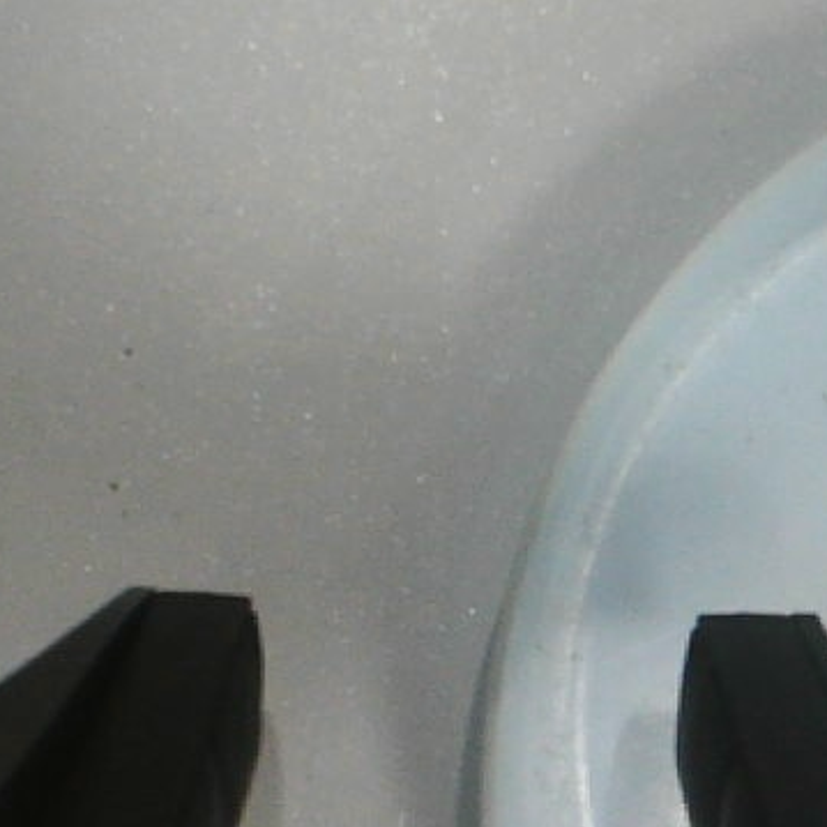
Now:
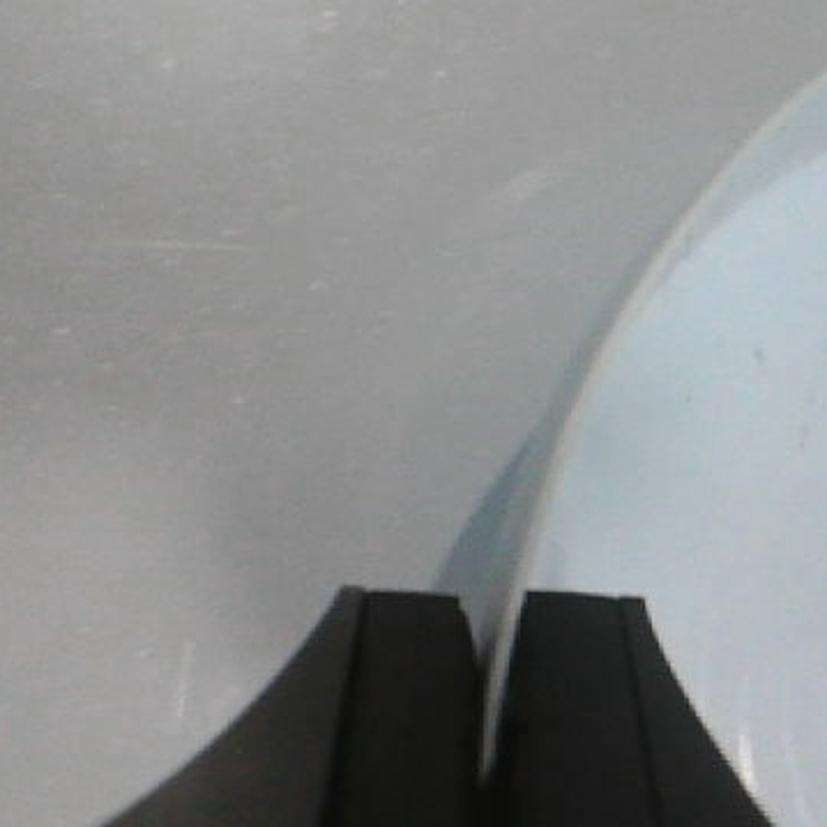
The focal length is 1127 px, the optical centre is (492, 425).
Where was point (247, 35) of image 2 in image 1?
out of view
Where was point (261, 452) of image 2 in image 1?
[586, 276]
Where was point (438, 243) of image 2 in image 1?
[782, 37]
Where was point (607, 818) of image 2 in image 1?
on the gripper
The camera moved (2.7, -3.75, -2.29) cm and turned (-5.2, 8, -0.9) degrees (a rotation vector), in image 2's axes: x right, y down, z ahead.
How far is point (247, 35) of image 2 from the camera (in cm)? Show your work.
Same point in image 1: out of view, so can't triangulate
Depth ≈ 16.5 cm
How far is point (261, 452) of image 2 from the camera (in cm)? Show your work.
Same point in image 1: (586, 276)
Lens distortion: small
Without the rotation = (586, 276) rotated by (5.2, -8, 0.9) degrees = (432, 171)
Parallax in y = 171 - 452 = -281 px
Pixels from centre = 171 - 425 = -254 px
Depth = (focal length * move down - pixels from centre * move ahead) / parallax = (1127 * (-3.75) - (-254) * (-2.29)) / (-281) = (-4226.25 - 581.66) / (-281) = -4807.91 / (-281) = 17.1 cm
